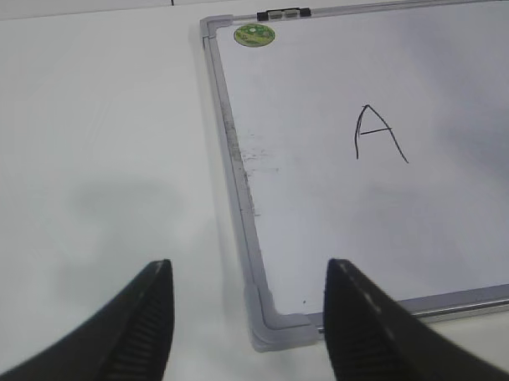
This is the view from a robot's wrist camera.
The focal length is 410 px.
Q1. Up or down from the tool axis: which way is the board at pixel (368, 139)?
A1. down

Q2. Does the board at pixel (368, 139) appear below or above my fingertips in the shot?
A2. above

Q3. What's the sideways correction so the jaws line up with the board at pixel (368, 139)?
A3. 12.8cm right

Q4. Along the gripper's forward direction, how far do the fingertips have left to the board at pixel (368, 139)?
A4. about 31.4cm

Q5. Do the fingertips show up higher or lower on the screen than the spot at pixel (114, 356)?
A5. higher

